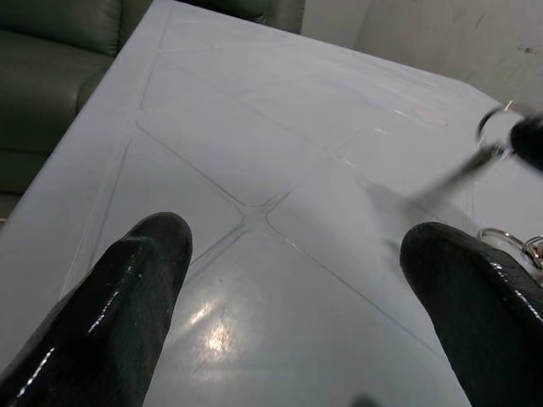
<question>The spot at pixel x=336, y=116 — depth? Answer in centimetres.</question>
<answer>34.3 centimeters.</answer>
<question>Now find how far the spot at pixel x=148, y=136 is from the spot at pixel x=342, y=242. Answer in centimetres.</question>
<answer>13.1 centimeters.</answer>
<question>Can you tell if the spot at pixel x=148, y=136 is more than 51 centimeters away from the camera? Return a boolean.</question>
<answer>False</answer>
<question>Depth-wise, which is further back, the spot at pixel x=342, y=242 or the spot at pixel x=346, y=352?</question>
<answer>The spot at pixel x=342, y=242.</answer>
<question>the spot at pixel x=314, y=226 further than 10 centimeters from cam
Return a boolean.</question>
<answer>True</answer>
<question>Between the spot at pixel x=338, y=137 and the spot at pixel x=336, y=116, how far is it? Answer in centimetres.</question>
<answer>5.8 centimeters.</answer>
